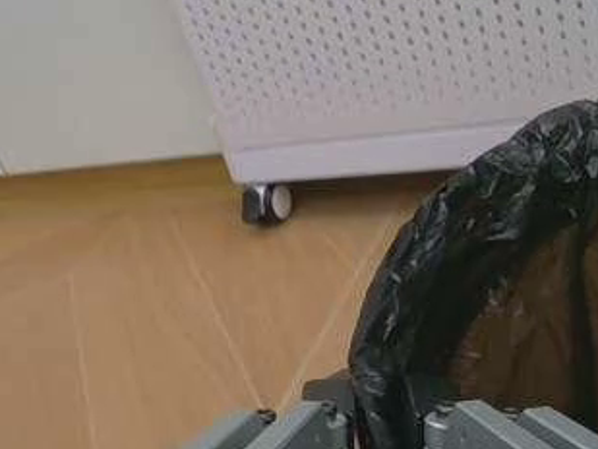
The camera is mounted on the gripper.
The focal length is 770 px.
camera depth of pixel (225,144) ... 0.846 metres
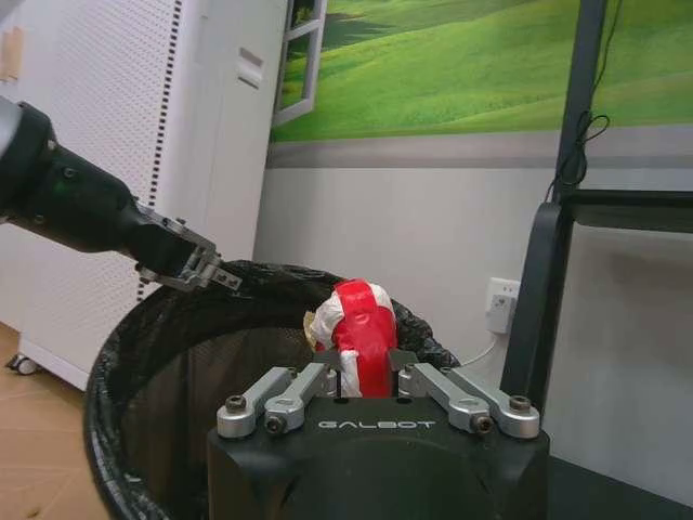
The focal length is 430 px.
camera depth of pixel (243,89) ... 0.957 metres
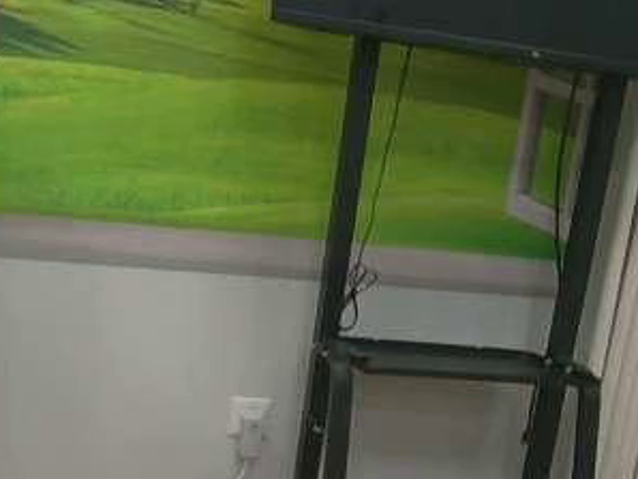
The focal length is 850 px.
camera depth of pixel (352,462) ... 1.819 metres
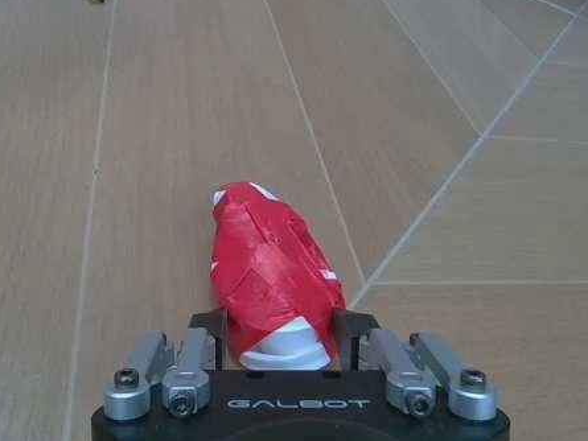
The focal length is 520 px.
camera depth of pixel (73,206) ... 0.263 metres
